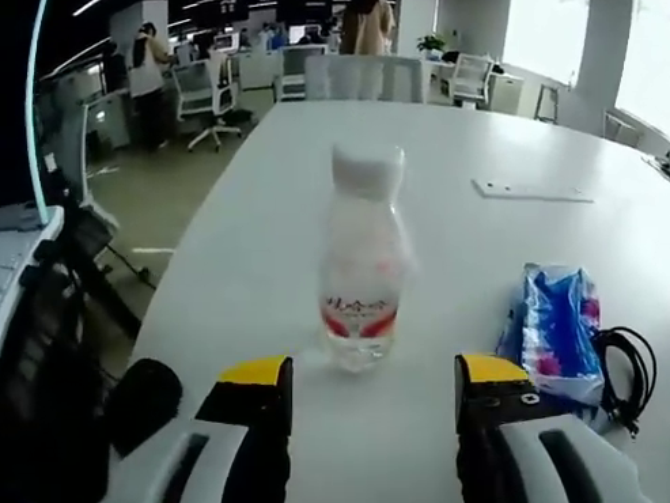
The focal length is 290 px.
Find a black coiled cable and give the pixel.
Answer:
(621, 371)

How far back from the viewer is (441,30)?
165.29 inches

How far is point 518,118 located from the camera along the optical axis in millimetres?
817

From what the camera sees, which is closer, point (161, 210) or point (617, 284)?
point (617, 284)

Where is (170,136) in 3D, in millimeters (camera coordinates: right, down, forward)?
(-1849, -1196, 2597)

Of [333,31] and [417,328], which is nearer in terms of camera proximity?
[417,328]

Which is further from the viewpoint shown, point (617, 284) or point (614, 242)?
point (614, 242)

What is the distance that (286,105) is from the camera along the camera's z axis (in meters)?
0.829

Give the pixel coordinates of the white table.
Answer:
(474, 140)

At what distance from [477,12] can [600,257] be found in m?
5.319

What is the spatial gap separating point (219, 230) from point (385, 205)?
0.953ft

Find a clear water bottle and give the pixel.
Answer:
[363,260]

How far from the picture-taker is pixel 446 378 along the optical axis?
0.676 feet

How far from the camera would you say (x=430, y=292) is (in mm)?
275

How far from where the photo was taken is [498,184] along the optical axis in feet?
1.429

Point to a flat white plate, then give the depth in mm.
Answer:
(533, 191), 422 mm

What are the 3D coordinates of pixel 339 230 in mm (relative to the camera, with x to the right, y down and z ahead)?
(2, -10, 134)

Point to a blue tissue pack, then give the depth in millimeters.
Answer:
(553, 333), 188 millimeters

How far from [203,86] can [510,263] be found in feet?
9.090

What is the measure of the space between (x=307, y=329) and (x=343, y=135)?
480mm

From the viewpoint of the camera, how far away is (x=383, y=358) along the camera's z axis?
0.724ft

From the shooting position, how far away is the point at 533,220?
357 millimetres
